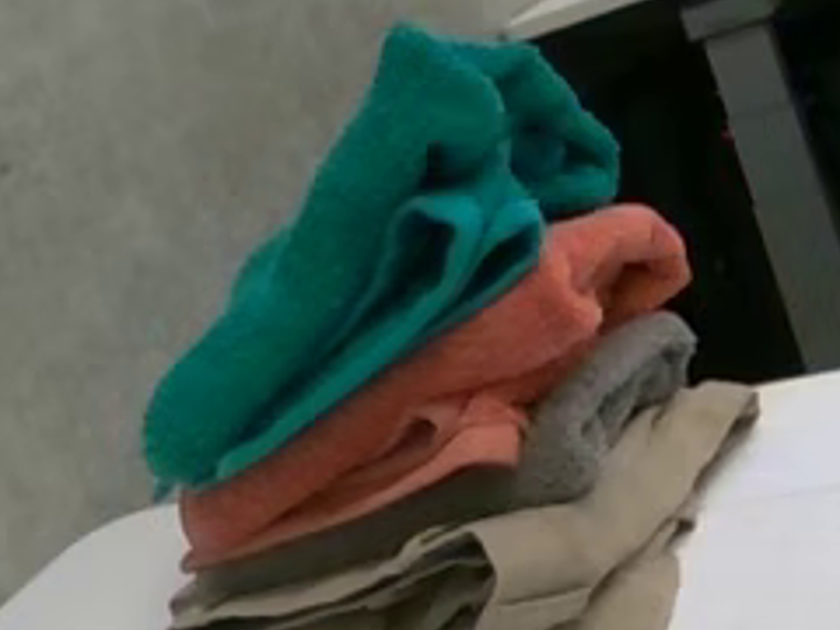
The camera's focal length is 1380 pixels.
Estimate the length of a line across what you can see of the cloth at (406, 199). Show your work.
True span ≈ 22.0 cm
Opposite edges: (143, 434), (551, 71)
Span in pixels = √((551 − 143)² + (434 − 71)²) = 546 px
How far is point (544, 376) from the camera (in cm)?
53.4
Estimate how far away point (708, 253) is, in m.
1.939
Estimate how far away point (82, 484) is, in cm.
94.2
